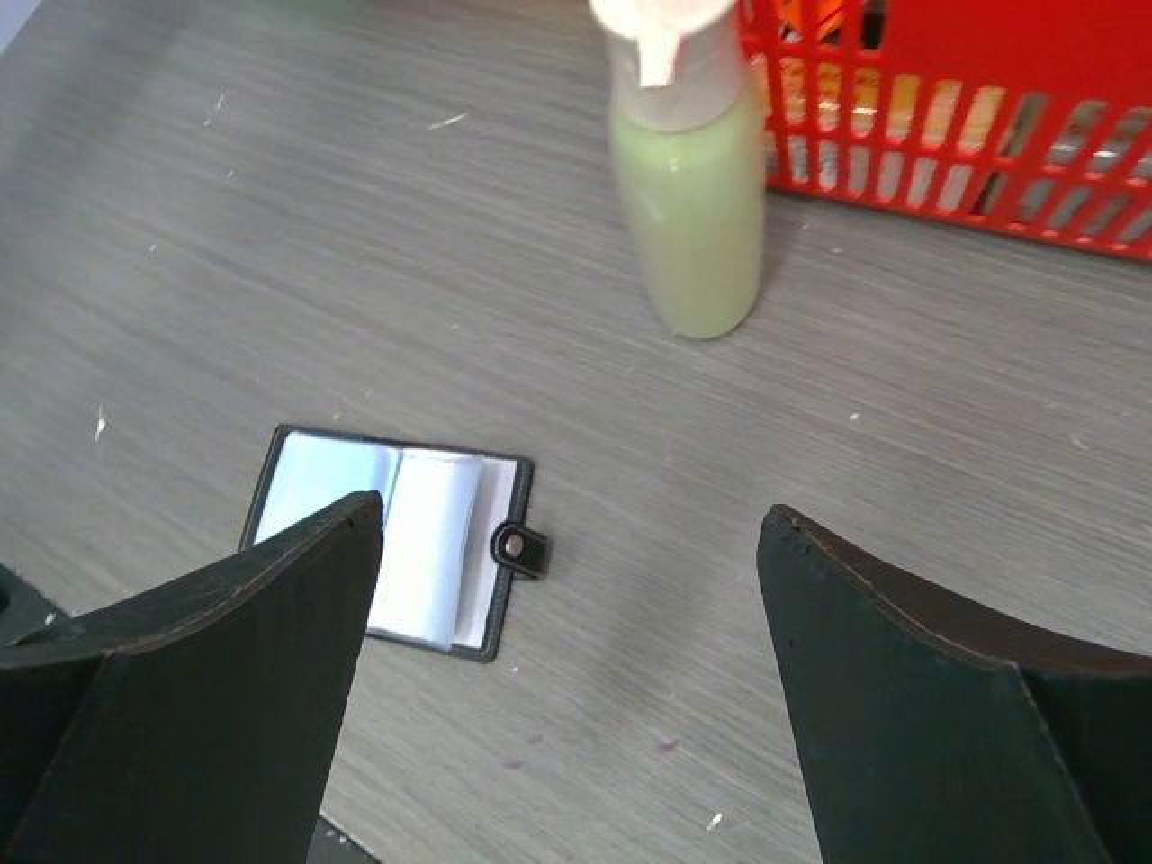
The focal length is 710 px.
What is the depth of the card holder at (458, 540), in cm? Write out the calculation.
Actual size ≈ 10.0 cm
Edge pixels: (373, 636), (419, 445)
Apparent size = sqrt((419 - 373)^2 + (636 - 445)^2) = 196 px
Distance from the camera = focal length * actual size / apparent size = 710 * 10.0 / 196 = 36.2 cm
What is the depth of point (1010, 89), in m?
0.25
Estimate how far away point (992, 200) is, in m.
0.32
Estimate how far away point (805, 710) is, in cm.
11.8
